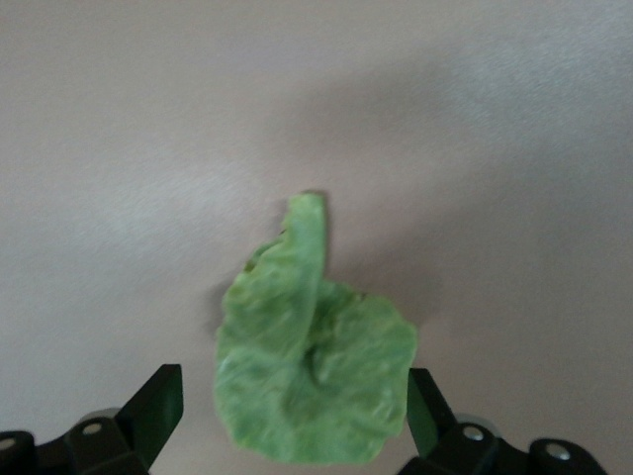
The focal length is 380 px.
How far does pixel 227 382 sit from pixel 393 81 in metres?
0.17

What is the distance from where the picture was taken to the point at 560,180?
178 mm

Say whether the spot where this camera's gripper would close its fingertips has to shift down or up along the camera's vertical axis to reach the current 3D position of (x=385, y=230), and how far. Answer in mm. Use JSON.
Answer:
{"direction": "up", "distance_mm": 68}

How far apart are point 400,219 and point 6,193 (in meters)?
0.19

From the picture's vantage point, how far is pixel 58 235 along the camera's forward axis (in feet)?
0.61

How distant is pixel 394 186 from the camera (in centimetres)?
17.9

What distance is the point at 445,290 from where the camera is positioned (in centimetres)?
19.0

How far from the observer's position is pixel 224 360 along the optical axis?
19.3cm

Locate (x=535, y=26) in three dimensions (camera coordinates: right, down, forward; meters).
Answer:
(0.093, -0.093, 0.164)

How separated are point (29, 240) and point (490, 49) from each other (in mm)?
233

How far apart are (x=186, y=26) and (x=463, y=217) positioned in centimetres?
15.1

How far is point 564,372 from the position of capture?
0.652ft

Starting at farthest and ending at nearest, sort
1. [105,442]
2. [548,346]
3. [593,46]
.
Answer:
1. [548,346]
2. [593,46]
3. [105,442]

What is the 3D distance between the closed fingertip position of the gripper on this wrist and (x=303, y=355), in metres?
0.03

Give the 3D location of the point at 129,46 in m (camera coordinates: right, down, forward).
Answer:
(-0.084, -0.086, 0.167)

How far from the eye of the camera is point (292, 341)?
0.18m

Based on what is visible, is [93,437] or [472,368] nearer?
[93,437]

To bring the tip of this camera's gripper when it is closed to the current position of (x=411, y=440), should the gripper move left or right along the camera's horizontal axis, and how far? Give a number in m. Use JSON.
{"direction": "right", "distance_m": 0.061}

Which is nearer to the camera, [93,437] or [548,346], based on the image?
[93,437]

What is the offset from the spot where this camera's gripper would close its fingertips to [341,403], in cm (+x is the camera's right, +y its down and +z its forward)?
(2.2, 2.1, 3.4)

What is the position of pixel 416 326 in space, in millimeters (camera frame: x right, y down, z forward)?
(49, 43, 195)

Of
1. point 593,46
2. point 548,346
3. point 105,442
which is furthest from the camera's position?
point 548,346

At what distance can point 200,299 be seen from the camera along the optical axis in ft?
0.63

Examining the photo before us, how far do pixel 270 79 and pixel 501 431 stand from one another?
0.710ft

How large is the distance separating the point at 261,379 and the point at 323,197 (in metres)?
0.10

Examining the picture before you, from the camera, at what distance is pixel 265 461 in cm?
21.3

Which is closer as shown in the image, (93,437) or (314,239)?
(93,437)
